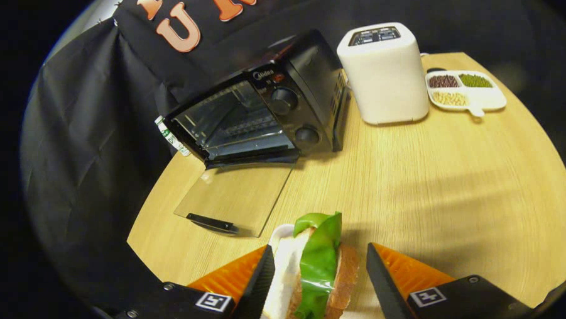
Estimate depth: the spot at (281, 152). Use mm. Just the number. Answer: 363
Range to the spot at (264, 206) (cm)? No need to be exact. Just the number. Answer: 33
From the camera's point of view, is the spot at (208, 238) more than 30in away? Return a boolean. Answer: False
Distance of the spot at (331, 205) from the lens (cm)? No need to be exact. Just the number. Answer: 27
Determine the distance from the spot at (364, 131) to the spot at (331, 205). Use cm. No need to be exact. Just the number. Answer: 16
